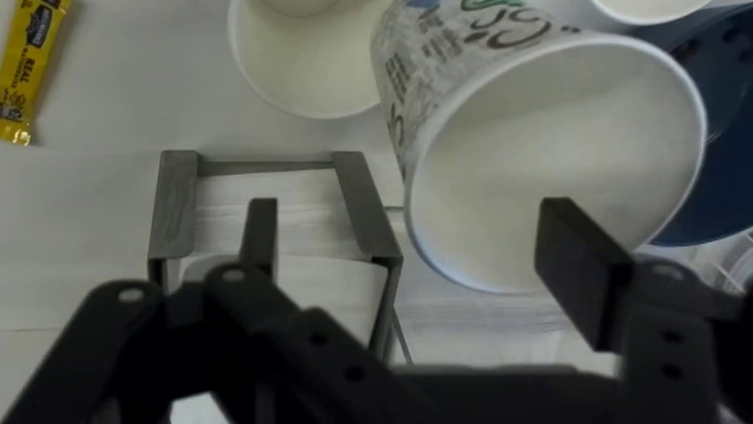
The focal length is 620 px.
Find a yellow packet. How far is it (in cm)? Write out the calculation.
Position in the image: (42, 4)
Edges: (3, 52), (47, 66)
Size in the image = √((47 - 3)² + (66 - 52)²) = 46 px
Actual size ≈ 2.6 cm
Depth = focal length × actual size / size in the image = 620 × 2.6 / 46 = 35.0 cm
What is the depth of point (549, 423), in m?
0.085
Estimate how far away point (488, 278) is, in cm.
18.8
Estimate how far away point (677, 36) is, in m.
0.365
